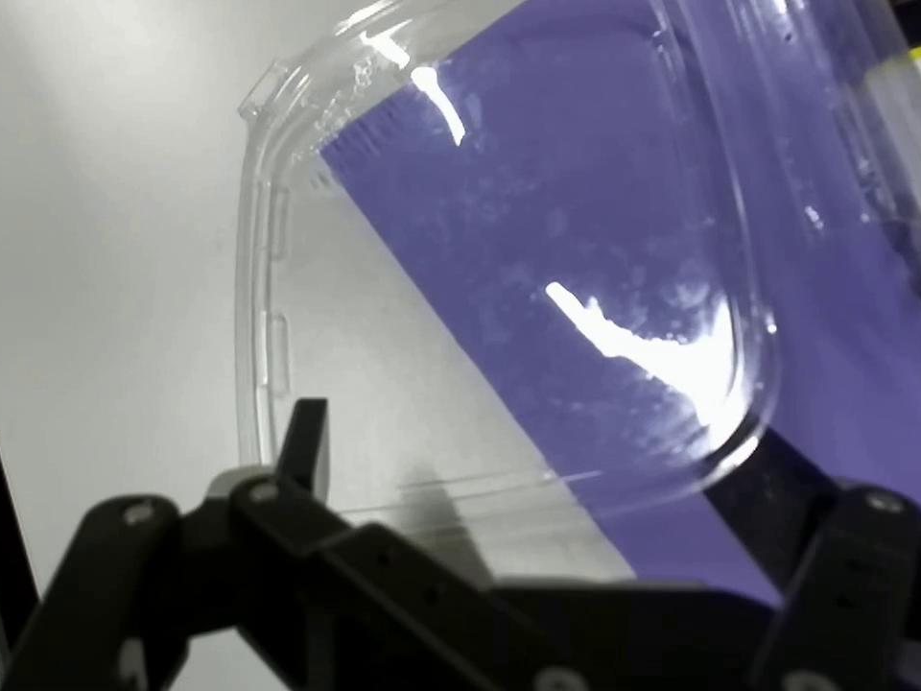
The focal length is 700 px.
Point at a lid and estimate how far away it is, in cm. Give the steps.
Location: (498, 289)
Edge pixels: (239, 260), (751, 260)
Size in pixels = 751 − 239 = 512 px
True size ≈ 15.6 cm
Depth = focal length × true size ÷ size in pixels = 700 × 15.6 ÷ 512 = 21.3 cm
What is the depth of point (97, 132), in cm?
28.1
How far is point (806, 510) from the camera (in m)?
0.125
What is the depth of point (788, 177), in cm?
19.5
